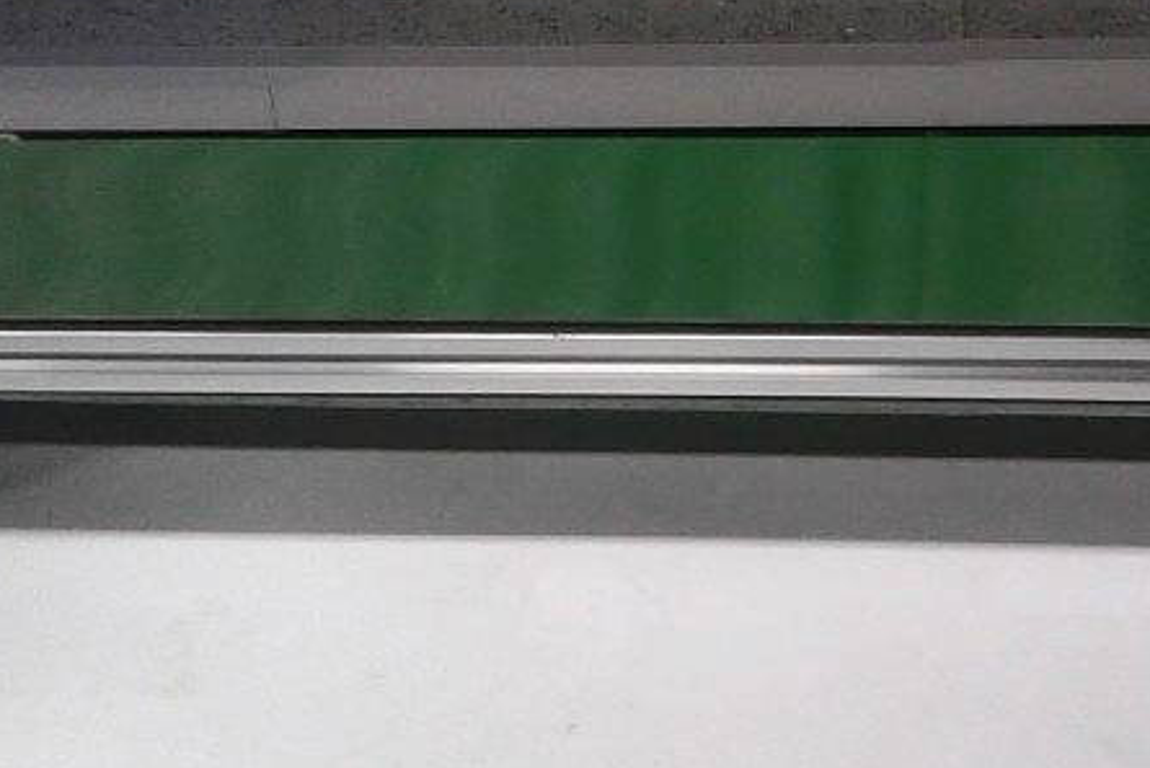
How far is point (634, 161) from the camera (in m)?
0.475
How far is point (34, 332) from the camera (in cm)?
37.1
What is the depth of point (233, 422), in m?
0.442
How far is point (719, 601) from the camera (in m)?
0.353
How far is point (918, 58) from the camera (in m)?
0.677
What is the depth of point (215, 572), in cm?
36.8
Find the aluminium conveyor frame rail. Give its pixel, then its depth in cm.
(957, 368), 36.0 cm
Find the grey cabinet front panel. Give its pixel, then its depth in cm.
(1024, 86), 67.9 cm
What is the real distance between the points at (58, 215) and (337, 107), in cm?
27.5
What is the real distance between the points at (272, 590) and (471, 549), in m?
0.056
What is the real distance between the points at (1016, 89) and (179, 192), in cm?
41.8
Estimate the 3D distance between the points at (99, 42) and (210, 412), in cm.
33.4
